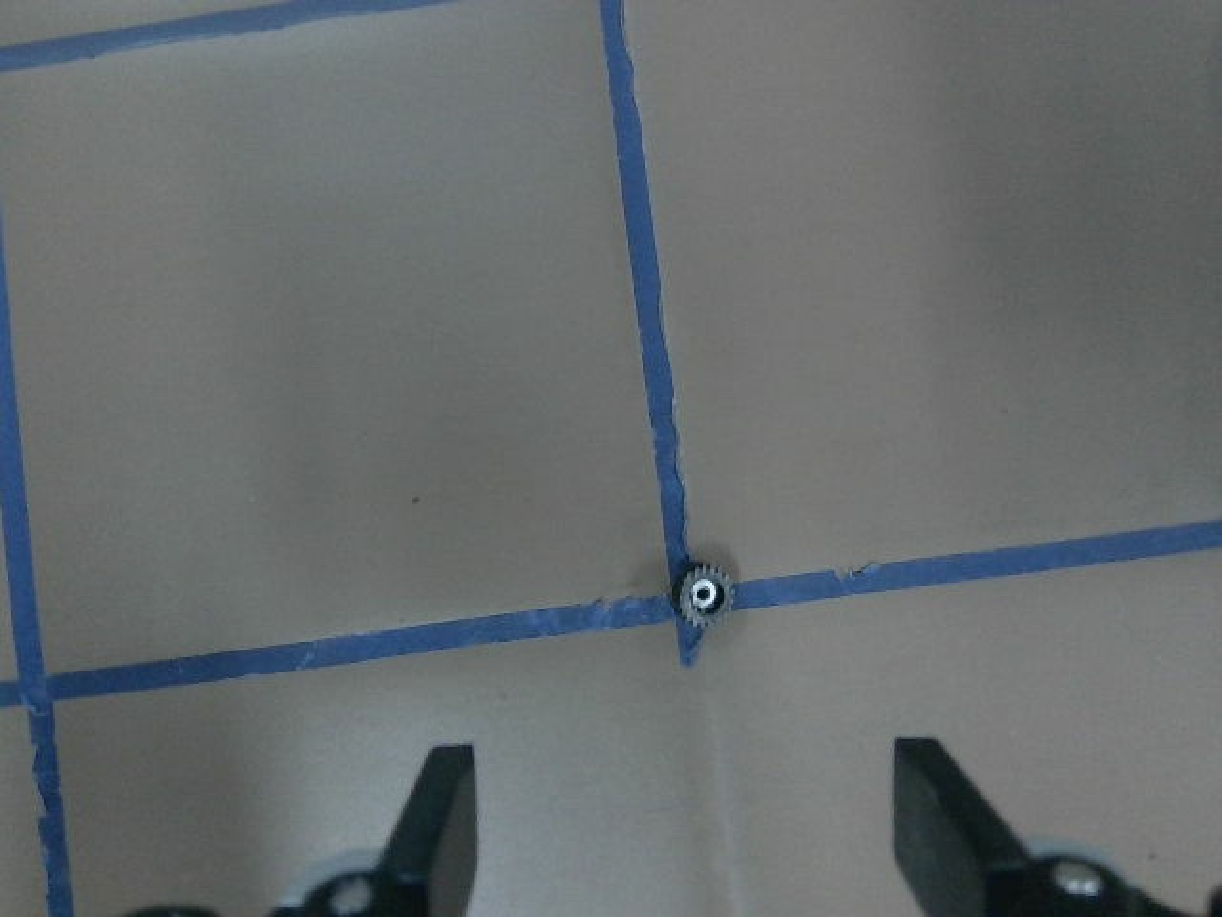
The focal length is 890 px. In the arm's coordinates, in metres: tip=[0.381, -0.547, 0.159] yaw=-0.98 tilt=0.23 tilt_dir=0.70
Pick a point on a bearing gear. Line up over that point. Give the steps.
Bearing gear: at (703, 598)
Where the gripper would land: (663, 668)
Offset right in the image ≈ 0.015 m
Offset up in the image ≈ 0.025 m
Image right, in the arm's axes = (cos(yaw), sin(yaw)) = (cos(-0.98), sin(-0.98)) = (0.557, -0.830)
Image up, in the arm's axes = (-sin(yaw), cos(yaw)) = (0.830, 0.557)
Move = offset right × image right + offset up × image up = 0.015 × (0.557, -0.830) + 0.025 × (0.830, 0.557) = (0.029, 0.001) m
Target = tip + move = (0.381, -0.547) + (0.029, 0.001) = (0.410, -0.546) m
Distance to move = √(0.029² + 0.001²) = 0.029 m
Already lined up (within 0.02 m)? 0.029 ≥ 0.02, so no
